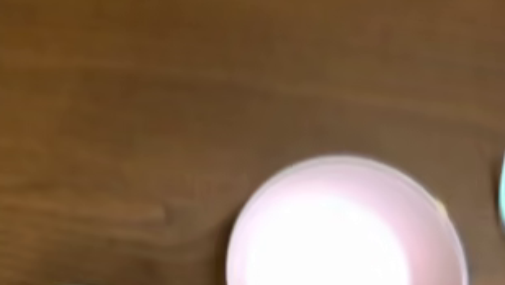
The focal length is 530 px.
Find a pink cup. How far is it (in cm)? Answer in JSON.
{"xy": [347, 272], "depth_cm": 31.2}
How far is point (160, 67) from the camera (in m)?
0.355
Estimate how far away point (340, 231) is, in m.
0.313
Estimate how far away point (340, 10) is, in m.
0.364
